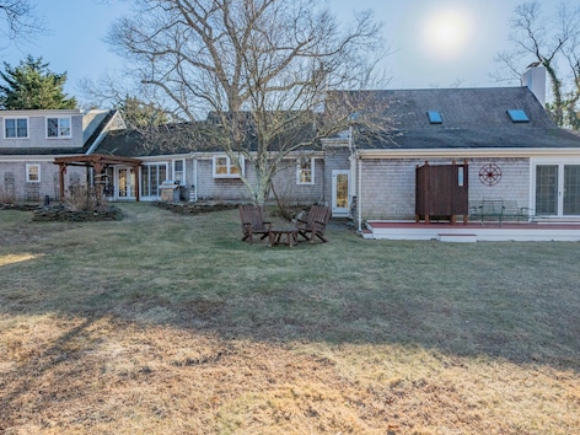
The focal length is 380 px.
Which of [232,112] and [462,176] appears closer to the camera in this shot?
[462,176]

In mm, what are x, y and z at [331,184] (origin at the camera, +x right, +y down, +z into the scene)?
(1768, -1397, 16241)

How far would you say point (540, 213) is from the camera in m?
12.0

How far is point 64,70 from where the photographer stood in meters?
31.2

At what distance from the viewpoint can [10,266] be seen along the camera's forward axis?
7.31 meters

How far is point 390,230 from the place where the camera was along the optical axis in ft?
35.0

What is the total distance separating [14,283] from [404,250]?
24.6 ft

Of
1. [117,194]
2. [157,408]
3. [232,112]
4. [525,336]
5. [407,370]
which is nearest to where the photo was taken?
[157,408]

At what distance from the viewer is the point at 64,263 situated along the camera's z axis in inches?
294

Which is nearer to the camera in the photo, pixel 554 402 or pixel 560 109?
pixel 554 402

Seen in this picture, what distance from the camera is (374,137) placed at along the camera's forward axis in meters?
13.3

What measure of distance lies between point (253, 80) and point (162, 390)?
10535mm

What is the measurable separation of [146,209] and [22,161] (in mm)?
9341

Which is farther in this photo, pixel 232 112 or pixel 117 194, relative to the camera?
pixel 117 194

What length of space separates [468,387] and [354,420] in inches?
41.1

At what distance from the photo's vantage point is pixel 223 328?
423 cm

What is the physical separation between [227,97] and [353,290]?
922 centimetres

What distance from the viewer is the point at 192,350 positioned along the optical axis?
369cm

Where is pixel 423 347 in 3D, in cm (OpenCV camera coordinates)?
(131, 126, 373)

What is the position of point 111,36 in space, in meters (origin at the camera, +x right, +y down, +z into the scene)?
(-6.04, -6.15, 13.16)

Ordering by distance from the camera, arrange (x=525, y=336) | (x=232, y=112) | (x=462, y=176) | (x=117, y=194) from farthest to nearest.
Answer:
(x=117, y=194) > (x=232, y=112) > (x=462, y=176) > (x=525, y=336)

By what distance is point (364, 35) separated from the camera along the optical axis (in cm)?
1196

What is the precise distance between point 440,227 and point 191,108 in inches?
342
